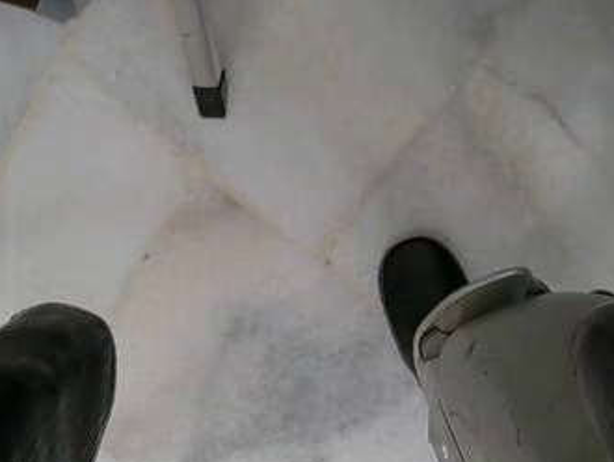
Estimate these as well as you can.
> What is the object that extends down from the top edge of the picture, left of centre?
It is a slim, pale leg, apparently of a piece of furniture, with a black cap at its end.
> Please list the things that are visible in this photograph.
The photograph shows a pale marble-like floor, a slim leg with a black cap, two dark rounded tips, and part of a grey device at the lower right.
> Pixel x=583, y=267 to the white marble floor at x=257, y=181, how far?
Roughly 27.0cm.
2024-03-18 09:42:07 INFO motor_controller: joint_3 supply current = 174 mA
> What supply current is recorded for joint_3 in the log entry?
174 mA.
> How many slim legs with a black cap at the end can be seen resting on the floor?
One.
